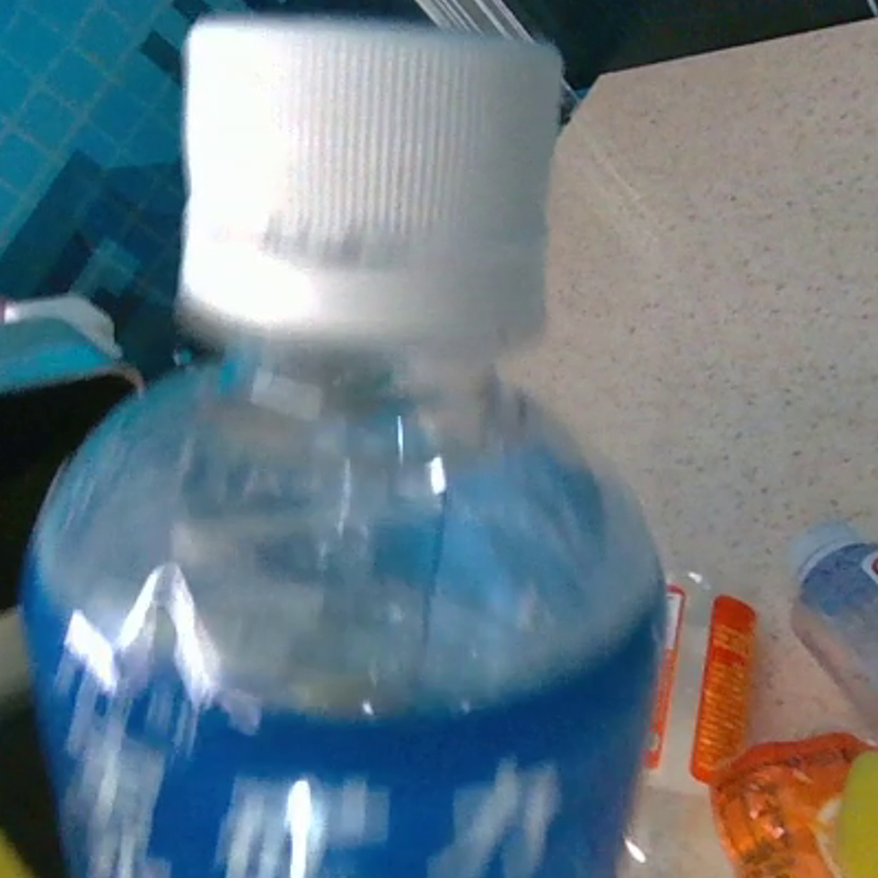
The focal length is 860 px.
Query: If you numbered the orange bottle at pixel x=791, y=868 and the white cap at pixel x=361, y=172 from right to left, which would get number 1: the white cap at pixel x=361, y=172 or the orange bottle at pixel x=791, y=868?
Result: The orange bottle
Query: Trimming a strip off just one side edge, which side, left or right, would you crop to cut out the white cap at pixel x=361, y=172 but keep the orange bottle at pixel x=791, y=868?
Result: Left
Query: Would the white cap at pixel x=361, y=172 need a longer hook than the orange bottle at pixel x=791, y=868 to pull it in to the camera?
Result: No
